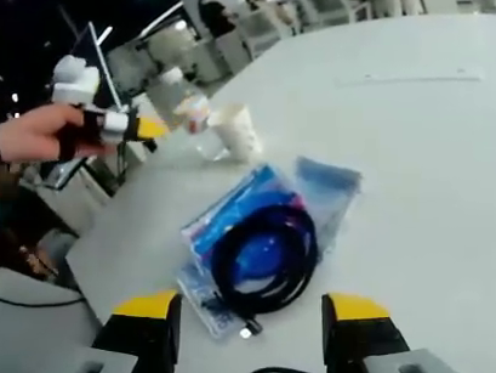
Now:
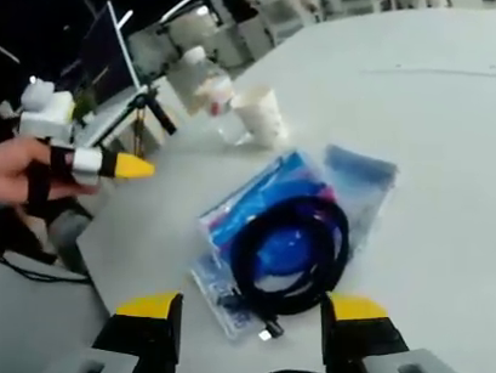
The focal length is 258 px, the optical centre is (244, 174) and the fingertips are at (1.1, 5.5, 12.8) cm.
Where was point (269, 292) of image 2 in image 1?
[248, 293]
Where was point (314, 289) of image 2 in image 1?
[288, 289]
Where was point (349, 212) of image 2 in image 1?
[317, 217]
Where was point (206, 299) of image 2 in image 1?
[191, 303]
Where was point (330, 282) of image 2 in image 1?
[302, 282]
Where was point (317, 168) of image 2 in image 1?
[287, 179]
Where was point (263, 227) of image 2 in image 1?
[240, 236]
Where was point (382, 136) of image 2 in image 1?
[350, 146]
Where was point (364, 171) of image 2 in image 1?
[331, 180]
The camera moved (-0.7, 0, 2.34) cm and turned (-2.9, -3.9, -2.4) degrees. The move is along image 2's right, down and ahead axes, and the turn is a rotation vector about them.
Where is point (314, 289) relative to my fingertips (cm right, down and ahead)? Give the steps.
In image 1: (288, 289)
Lens distortion: too large to triangulate
Estimated depth ≈ 17.3 cm
Right of the camera ≈ 5.2 cm
Down from the camera ≈ 8.6 cm
Offset = (right, down, depth) - fingertips = (5.2, 8.6, 17.3) - (1.1, 5.5, 12.8) = (4.1, 3.1, 4.5) cm
Between the fingers? no
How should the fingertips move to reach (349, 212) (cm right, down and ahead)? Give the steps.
In image 1: (317, 217)
Lens distortion: too large to triangulate
Estimated depth ≈ 22.4 cm
Right of the camera ≈ 9.8 cm
Down from the camera ≈ 3.5 cm
Offset = (right, down, depth) - fingertips = (9.8, 3.5, 22.4) - (1.1, 5.5, 12.8) = (8.7, -2.0, 9.6) cm
Between the fingers? no
